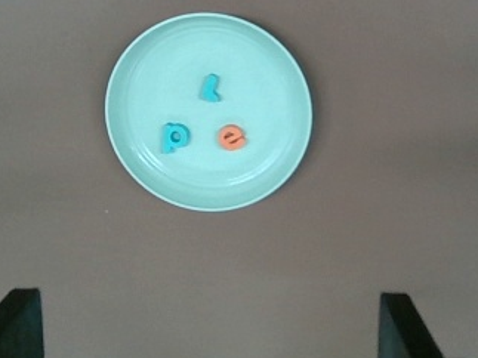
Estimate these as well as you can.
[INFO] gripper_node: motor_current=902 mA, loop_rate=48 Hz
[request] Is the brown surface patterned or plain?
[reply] Mostly plain
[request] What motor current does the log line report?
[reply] 902 mA
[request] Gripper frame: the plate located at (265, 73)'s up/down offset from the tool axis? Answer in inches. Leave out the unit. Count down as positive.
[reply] -1.5
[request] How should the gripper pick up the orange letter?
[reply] Close the fingers gently on its opposite sides without pressing down hard on the surface beneath it.
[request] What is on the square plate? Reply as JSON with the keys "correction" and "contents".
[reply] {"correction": "The plate is round, not square.", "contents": "three small letter-shaped pieces"}
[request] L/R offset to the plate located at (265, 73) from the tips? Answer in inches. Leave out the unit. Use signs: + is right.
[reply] 1.0
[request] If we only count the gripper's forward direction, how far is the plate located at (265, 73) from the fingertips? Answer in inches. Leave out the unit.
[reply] 15.6
